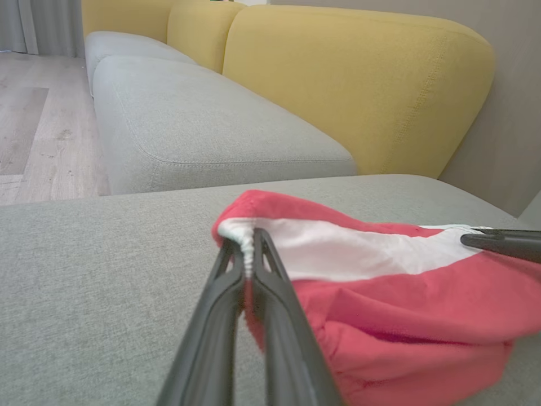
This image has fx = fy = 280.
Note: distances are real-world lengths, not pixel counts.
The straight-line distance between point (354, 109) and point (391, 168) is 19 cm.
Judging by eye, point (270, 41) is 112 cm from the camera.
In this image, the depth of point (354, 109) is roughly 80 cm.
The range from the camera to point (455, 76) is 67 cm.
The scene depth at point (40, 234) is 21 cm.
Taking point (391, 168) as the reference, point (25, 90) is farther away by 79 cm.
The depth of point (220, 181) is 52 cm.
